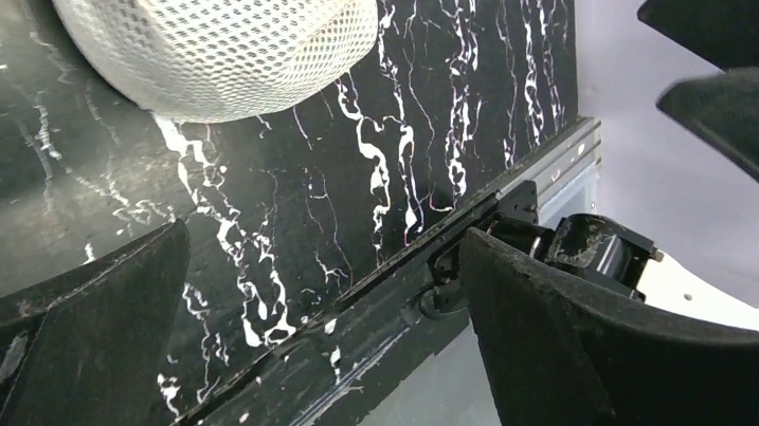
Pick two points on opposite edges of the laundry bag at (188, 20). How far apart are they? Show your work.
True size ~ 15.9 cm
Edges: (62, 20), (377, 20)
Size in pixels = 377 - 62 = 315 px
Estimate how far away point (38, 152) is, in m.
0.227
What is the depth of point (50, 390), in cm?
7.7
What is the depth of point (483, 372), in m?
0.560
